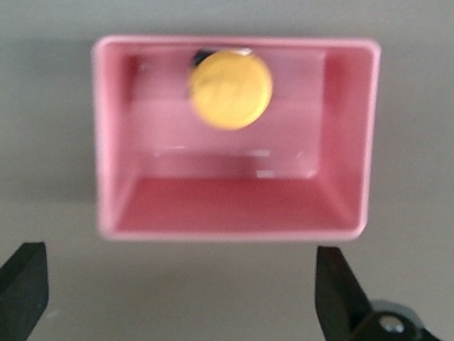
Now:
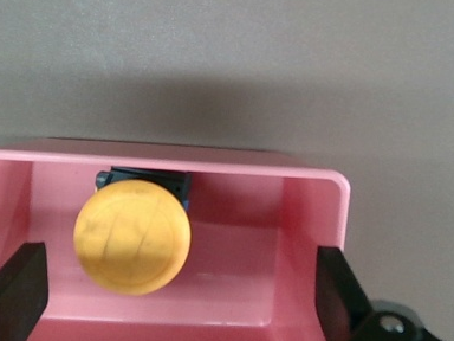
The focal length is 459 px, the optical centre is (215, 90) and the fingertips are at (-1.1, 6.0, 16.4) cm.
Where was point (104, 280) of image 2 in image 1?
[215, 116]
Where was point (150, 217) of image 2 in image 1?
[245, 72]
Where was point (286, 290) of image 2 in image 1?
[329, 146]
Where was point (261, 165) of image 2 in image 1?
[310, 37]
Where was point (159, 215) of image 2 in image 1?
[251, 70]
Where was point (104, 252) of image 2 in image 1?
[214, 97]
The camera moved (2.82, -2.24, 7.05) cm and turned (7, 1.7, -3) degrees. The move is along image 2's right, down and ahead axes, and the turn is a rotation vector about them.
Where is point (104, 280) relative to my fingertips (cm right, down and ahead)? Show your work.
In image 1: (215, 116)
Lens distortion: small
Corrected for the turn = (215, 116) rotated by (-7, -1.7, 3) degrees = (198, 173)
Shift in y = 173 - 280 = -107 px
Pixels from centre = 173 - 90 = 83 px
Depth = (focal length × move down - pixels from centre × move ahead) / shift = (459 × (-2.24) - 83 × 7.05) / (-107) = (-1028.16 - 585.15) / (-107) = -1613.31 / (-107) = 15.1 cm
Right of the camera = (x - centre x) × depth / focal length = (104 - 215) × 15.1 / 459 = -3.7 cm
Down from the camera = (y - centre y) × depth / focal length = (280 - 90) × 15.1 / 459 = 6.3 cm
Offset = (right, down, depth) - fingertips = (-3.7, 6.3, 15.1) - (-1.1, 6.0, 16.4) = (-2.6, 0.3, -1.3) cm
Would the fingertips close on that exact spot? maybe
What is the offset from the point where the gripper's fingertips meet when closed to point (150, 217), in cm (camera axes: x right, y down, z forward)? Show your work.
In image 1: (245, 72)
Lens distortion: small
Corrected for the turn = (245, 72) rotated by (-7, -1.7, 3) degrees = (231, 129)
Shift in y = 129 - 217 = -88 px
Pixels from centre = 129 - 90 = 39 px
Depth = (focal length × move down - pixels from centre × move ahead) / shift = (459 × (-2.24) - 39 × 7.05) / (-88) = (-1028.16 - 274.95) / (-88) = -1303.11 / (-88) = 14.8 cm
Right of the camera = (x - centre x) × depth / focal length = (150 - 215) × 14.8 / 459 = -2.1 cm
Down from the camera = (y - centre y) × depth / focal length = (217 - 90) × 14.8 / 459 = 4.1 cm
Offset = (right, down, depth) - fingertips = (-2.1, 4.1, 14.8) - (-1.1, 6.0, 16.4) = (-1.0, -1.9, -1.6) cm
Would the fingertips close on that exact spot? no
